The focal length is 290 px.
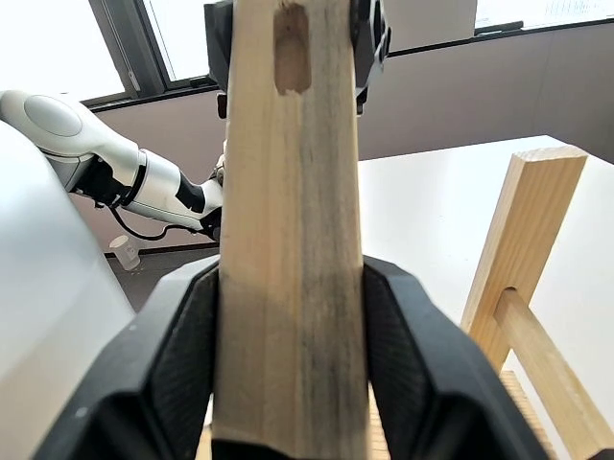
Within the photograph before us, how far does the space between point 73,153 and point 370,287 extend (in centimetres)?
35.9

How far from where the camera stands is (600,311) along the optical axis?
1.102 feet

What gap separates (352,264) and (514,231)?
16.8cm

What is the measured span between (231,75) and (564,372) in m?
0.22

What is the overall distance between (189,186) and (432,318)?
0.40 metres

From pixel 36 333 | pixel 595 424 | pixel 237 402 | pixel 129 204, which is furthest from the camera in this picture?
pixel 129 204

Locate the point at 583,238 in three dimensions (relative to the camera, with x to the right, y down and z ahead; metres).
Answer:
(0.428, -0.012, 0.439)

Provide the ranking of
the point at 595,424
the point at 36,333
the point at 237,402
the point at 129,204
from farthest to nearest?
1. the point at 129,204
2. the point at 36,333
3. the point at 595,424
4. the point at 237,402

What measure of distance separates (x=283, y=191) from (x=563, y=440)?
0.20m

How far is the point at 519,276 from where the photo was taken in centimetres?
20.3

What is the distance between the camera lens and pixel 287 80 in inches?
3.48

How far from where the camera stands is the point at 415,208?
1.893ft

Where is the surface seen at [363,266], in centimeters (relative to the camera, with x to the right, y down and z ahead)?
(1.8, 0.6, 8.5)

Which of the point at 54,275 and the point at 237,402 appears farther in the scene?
the point at 54,275

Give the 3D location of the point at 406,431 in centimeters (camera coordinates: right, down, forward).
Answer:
(2.1, 3.7, 5.8)

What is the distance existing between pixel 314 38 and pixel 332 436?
0.11 metres

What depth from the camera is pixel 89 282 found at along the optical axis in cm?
24.7

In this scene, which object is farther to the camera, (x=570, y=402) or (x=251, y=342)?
(x=570, y=402)

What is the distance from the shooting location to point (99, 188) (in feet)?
1.13

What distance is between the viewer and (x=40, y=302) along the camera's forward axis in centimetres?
20.5

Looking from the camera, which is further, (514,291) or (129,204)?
(129,204)

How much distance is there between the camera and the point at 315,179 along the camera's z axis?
0.09 metres

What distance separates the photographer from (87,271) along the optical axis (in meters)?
0.25
